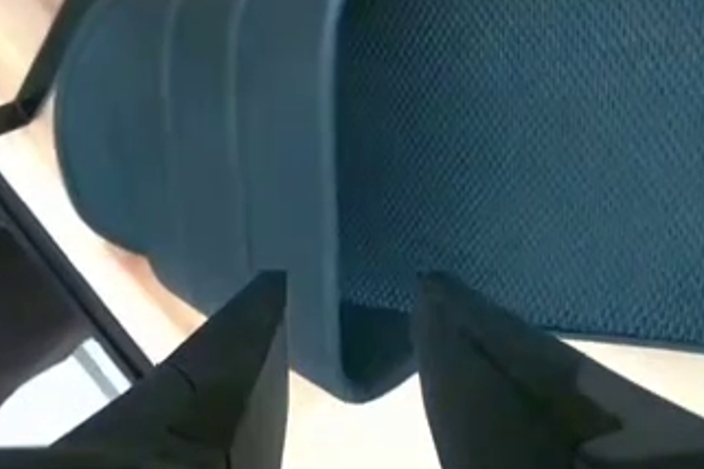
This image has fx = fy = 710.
Operator: Relative to the gripper's current aim, how far over and up or down is the black slide at (630, 130)?
(A) 5.6 cm left / 1.5 cm up (B) 5.6 cm right / 1.5 cm up
Robot: B
